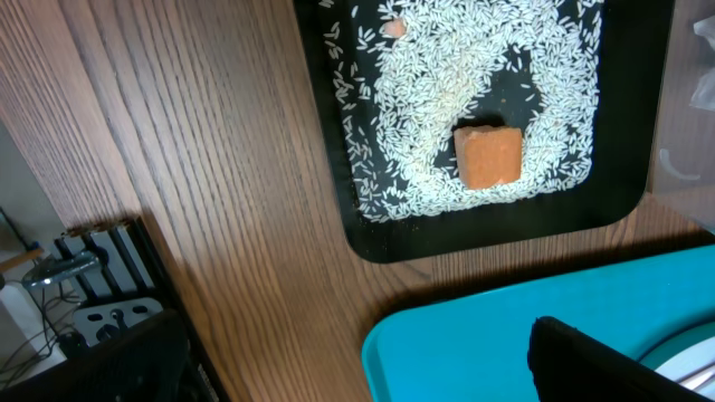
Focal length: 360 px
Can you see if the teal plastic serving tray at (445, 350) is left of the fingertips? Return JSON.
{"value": false}
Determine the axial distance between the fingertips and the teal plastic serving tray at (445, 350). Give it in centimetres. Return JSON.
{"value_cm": 16.1}
